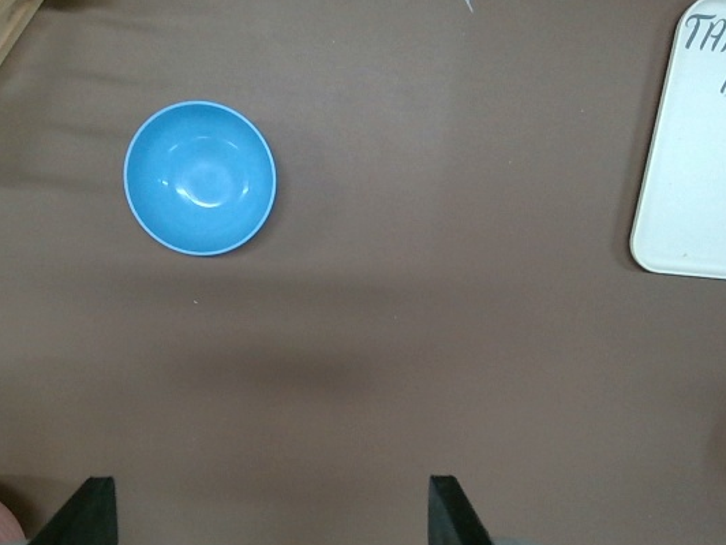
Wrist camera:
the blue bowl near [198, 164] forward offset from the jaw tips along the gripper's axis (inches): 13.9
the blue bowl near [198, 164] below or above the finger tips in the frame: above
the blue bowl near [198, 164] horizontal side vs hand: left
